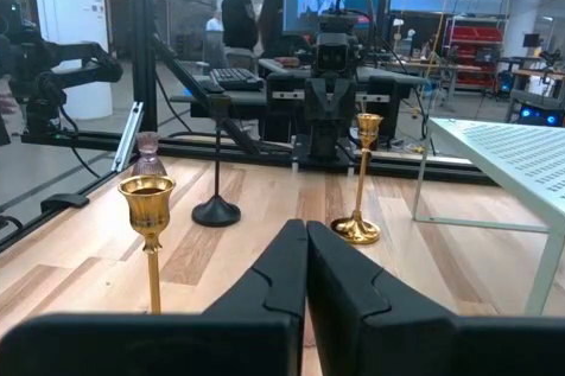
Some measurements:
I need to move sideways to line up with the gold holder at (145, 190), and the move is 8.7 centimeters left.
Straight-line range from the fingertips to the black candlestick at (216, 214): 42.7 centimeters.
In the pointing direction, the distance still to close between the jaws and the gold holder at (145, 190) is 12.2 centimeters.
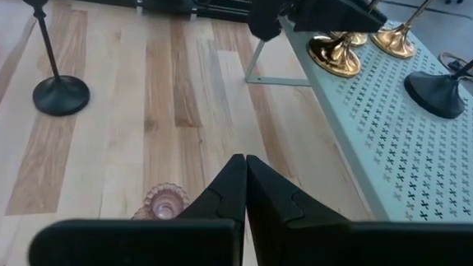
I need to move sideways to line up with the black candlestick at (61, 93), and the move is 22.1 centimeters left.
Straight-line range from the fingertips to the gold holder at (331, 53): 24.1 centimeters.
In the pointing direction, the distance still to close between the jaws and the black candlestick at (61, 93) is 24.4 centimeters.
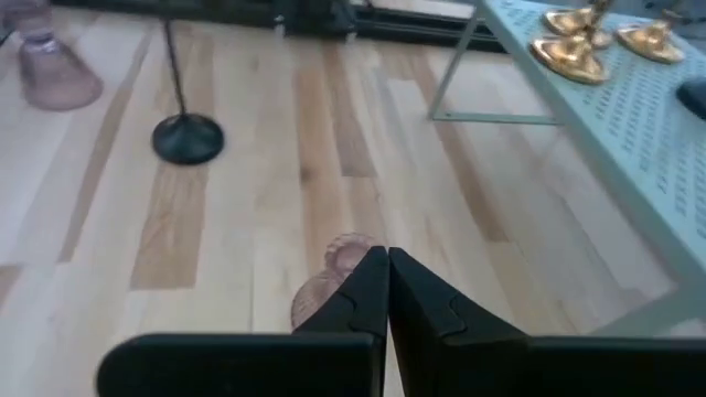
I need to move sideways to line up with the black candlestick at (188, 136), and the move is 17.2 centimeters left.
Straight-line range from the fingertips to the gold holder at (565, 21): 33.4 centimeters.
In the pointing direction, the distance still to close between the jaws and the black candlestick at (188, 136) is 24.9 centimeters.
